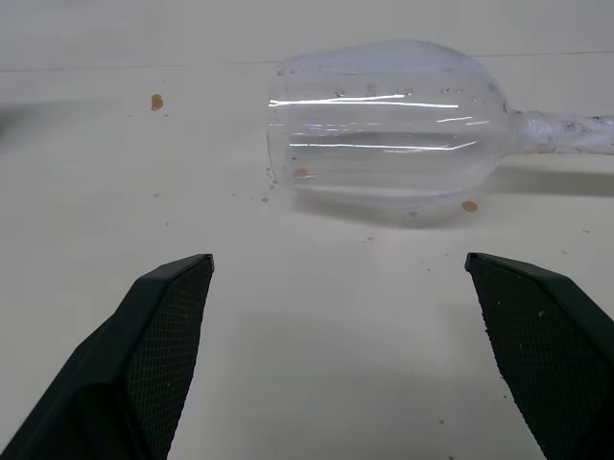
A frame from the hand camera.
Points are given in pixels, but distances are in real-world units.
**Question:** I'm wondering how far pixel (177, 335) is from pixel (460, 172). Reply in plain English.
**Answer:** Somewhere around 5.3 in.

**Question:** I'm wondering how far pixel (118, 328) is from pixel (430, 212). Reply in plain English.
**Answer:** Somewhere around 6.1 in.

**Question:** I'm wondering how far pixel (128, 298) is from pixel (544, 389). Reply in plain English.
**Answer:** Somewhere around 3.2 in.

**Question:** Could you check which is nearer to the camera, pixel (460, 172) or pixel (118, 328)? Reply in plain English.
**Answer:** I'd say pixel (118, 328).

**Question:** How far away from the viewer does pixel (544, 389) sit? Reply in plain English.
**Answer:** The camera is 2.8 in from pixel (544, 389).

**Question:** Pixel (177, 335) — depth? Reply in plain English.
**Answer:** Estimated at 3.0 in.

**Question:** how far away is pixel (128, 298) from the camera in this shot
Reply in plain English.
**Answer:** I'd say 2.8 in.

